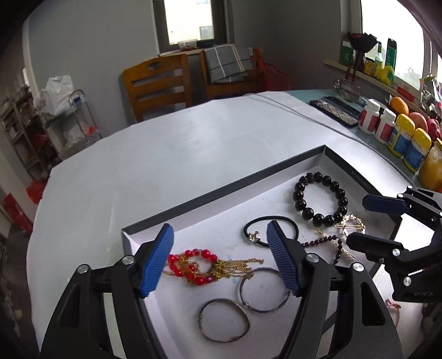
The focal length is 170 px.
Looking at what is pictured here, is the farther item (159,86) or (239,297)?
(159,86)

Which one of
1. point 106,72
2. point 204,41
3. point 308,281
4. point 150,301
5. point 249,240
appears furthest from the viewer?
point 204,41

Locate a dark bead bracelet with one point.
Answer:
[320, 199]

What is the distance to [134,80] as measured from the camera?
0.820 meters

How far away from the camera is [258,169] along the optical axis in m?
0.252

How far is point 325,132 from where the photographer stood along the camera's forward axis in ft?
1.059

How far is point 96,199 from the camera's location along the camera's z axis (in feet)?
0.756

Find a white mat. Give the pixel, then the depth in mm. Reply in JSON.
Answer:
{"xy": [165, 154], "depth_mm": 295}

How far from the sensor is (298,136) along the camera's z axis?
31.0 cm

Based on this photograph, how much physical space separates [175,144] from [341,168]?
29.4 cm

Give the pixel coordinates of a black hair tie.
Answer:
[270,218]

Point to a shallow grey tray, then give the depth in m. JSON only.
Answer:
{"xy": [221, 190], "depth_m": 0.178}

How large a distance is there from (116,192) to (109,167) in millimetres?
85

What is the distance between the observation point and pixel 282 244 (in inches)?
3.38

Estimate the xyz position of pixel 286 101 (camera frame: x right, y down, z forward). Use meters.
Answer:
(0.193, -0.241, 0.438)

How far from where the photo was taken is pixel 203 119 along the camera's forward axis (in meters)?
0.380

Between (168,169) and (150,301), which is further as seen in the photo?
(168,169)

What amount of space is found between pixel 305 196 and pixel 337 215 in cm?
5.2

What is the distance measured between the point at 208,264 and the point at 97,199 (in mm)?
217

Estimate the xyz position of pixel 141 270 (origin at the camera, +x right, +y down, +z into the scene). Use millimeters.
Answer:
(-37, 41, 66)

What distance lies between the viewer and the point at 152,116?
1022 mm
